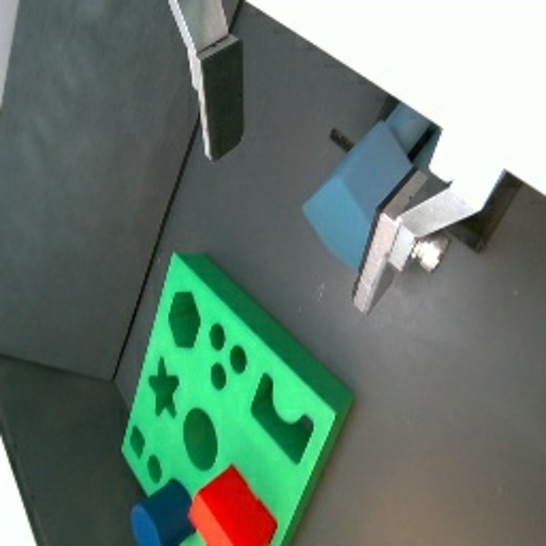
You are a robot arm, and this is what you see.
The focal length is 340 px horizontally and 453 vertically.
Find the distance between the spot at pixel (90, 367) and the camera. Answer in cm. 53.0 cm
Please give distance of the spot at pixel (90, 367) from the spot at pixel (227, 370). Answer in cm. 30.3 cm
Depth of the spot at pixel (124, 45) from the viewer? Answer in cm. 38.5 cm
The spot at pixel (278, 163) is how far from the spot at pixel (124, 45)? Answer in cm. 20.8 cm
From the viewpoint of this shot, is the spot at pixel (227, 370) under 17 cm away? (Y/N) N
How far back from the lens is the spot at pixel (199, 434)? Answer in cm. 40.7 cm
